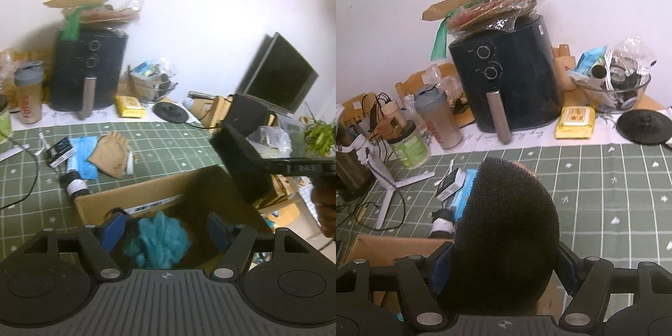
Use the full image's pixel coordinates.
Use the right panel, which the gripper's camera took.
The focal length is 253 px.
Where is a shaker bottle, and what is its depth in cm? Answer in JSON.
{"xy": [441, 118], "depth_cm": 63.7}
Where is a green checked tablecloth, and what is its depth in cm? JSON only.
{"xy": [625, 195], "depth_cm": 42.9}
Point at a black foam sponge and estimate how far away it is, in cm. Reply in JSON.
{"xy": [508, 239], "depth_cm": 11.3}
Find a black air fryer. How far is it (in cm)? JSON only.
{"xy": [508, 81], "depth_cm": 56.8}
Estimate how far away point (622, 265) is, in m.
0.341
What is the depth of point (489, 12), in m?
0.426
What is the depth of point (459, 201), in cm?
52.2
